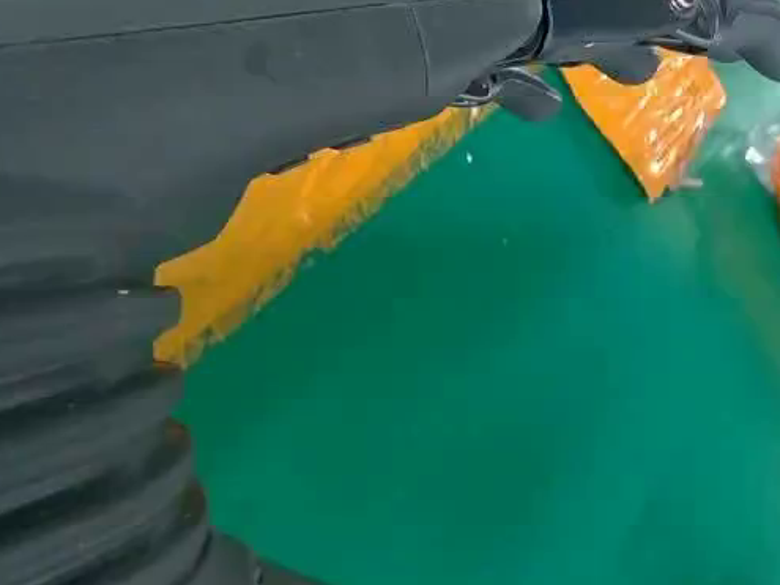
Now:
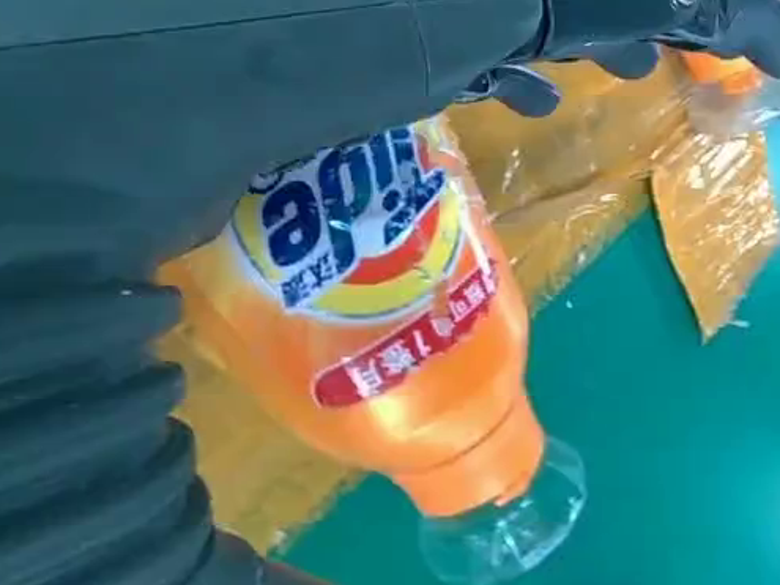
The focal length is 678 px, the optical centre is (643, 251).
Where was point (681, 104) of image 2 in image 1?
out of view
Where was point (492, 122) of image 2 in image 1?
out of view
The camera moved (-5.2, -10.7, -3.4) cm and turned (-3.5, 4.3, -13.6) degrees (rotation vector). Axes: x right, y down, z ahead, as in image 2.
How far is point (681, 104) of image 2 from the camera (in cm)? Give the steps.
In image 1: out of view, so can't triangulate
Depth by eye: about 38.2 cm
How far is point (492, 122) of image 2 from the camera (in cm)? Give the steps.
In image 1: out of view, so can't triangulate
Depth by eye: about 28.9 cm
